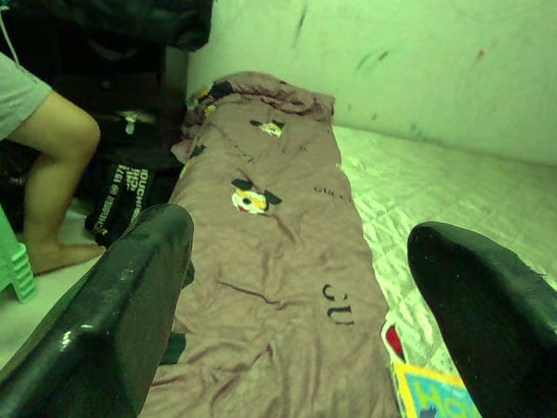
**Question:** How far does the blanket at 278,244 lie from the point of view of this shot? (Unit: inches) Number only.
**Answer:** 26.9

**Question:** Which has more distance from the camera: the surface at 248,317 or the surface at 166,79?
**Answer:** surface at 166,79

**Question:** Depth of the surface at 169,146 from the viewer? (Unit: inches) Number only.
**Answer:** 47.1

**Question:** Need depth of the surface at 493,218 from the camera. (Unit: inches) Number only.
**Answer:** 40.4

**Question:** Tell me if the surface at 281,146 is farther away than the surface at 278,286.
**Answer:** yes

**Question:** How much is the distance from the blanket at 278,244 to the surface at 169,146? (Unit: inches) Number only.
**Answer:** 27.2

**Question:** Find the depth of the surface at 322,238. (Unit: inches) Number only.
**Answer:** 28.4

